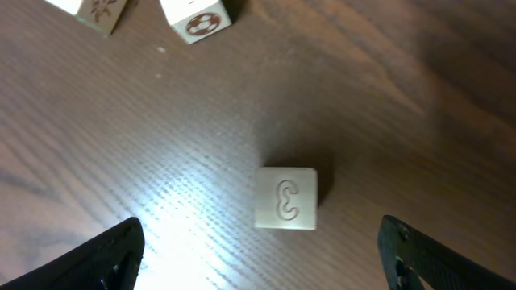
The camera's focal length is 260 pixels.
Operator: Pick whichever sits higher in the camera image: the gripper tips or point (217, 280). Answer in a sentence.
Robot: The gripper tips are higher in the camera image.
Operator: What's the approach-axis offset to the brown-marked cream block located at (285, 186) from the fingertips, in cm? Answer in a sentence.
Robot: Looking down the gripper's axis, the fingertips are behind the brown-marked cream block located at (285, 186) by 4.0 centimetres.
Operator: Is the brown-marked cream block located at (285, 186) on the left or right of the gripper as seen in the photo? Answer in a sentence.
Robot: To grasp the brown-marked cream block located at (285, 186), the jaws have to slide right.
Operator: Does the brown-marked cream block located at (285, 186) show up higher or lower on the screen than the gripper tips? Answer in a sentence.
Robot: In the 2D image, the brown-marked cream block located at (285, 186) appears higher than the gripper tips.
